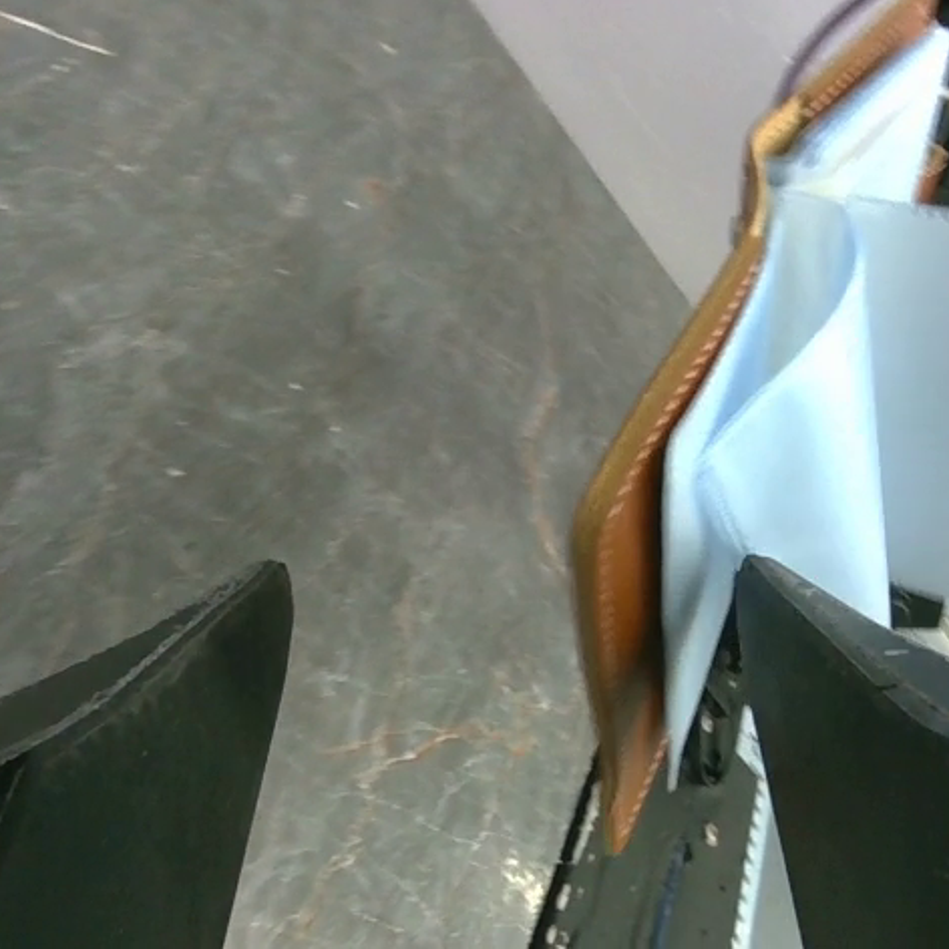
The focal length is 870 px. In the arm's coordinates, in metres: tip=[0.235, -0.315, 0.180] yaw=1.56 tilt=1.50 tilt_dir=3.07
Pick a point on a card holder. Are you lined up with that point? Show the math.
Card holder: at (618, 517)
Spot straight below the gripper: (511, 577)
Error right in the image ~ -0.024 m, after correcting for the viewing angle (in raw pixels, the point is right of the landing spot)
Error up in the image ~ -0.017 m, after correcting for the viewing angle (in raw pixels, the point is above the landing spot)
Image right, in the arm's axes = (cos(yaw), sin(yaw)) = (cos(1.56), sin(1.56)) = (0.011, 1.000)
Image up, in the arm's axes = (-sin(yaw), cos(yaw)) = (-1.000, 0.011)
Move = error right * image right + error up * image up = -0.024 * (0.011, 1.000) + (-0.017) * (-1.000, 0.011) = (0.017, -0.024) m
Target = tip + move = (0.235, -0.315) + (0.017, -0.024) = (0.252, -0.339) m
Length of the move = sqrt(0.017**2 + (-0.024)**2) = 0.029 m
Lined up (within 0.02 m)? 0.029 >= 0.02, so no
